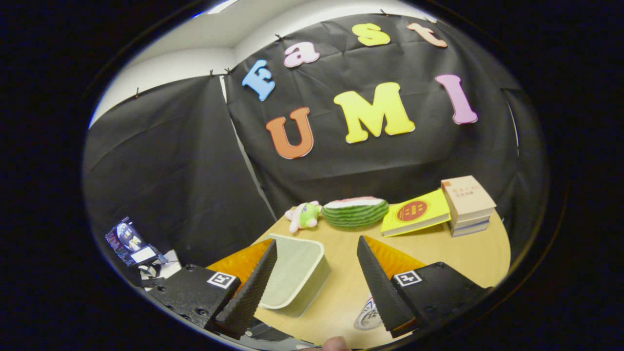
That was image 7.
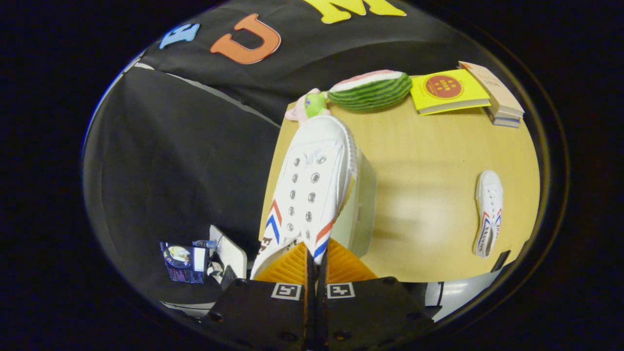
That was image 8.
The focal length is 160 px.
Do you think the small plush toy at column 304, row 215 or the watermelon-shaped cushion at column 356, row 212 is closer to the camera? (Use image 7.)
the watermelon-shaped cushion
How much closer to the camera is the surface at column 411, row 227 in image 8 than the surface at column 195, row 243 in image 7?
45.8 cm
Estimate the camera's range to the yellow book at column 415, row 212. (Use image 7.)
49.6 cm
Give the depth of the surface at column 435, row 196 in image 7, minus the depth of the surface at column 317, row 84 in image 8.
-14.8 cm
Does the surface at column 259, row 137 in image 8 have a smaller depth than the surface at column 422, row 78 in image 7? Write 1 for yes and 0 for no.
0
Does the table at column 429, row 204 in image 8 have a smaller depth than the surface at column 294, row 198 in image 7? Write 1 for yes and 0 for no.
1
